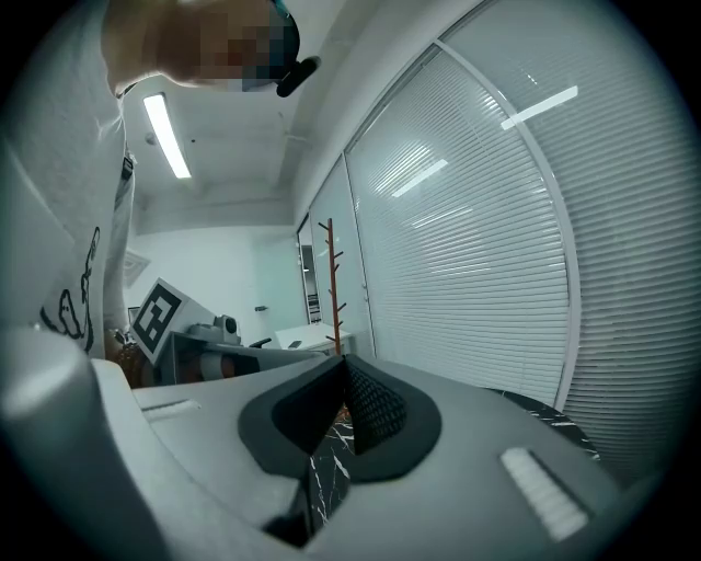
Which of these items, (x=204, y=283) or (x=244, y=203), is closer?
(x=204, y=283)

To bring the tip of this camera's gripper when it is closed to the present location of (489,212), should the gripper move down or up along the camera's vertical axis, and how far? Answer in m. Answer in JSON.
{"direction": "up", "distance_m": 0.294}

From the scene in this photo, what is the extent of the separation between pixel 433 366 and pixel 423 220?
743mm

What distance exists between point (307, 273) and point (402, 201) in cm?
248.6

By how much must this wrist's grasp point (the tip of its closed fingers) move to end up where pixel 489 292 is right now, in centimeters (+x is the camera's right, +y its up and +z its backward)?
(53.7, -0.4, -41.3)

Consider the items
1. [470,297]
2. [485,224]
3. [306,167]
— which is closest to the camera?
[485,224]

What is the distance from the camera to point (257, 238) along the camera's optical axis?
2.731 meters

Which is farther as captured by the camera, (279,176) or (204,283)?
(279,176)

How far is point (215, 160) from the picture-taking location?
1833 mm

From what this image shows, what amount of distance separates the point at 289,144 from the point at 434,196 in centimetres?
251.2

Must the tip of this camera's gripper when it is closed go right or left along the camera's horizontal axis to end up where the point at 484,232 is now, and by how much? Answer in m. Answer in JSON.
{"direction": "right", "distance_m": 0.516}

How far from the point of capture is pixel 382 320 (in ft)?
3.504

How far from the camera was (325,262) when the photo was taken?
1.867 m

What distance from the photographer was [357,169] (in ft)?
3.773

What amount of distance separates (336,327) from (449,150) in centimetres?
122.1

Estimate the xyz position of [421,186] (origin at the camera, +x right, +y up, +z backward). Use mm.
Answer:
(353, 447, -724)

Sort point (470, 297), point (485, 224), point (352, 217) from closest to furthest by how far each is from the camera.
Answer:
point (485, 224) → point (470, 297) → point (352, 217)

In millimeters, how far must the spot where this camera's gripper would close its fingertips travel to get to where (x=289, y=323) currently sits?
3007

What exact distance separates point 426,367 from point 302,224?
2660 millimetres

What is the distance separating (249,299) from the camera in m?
2.560

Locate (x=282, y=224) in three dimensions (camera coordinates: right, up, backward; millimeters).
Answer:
(-1293, 1009, -2943)

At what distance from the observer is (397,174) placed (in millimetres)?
840

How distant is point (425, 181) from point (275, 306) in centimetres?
281.4

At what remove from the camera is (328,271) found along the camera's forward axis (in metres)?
1.839

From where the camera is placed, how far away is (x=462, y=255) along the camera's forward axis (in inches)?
23.71

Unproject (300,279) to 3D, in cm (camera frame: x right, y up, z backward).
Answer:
(-91.2, -5.6, -298.5)

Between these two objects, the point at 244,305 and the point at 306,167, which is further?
the point at 244,305
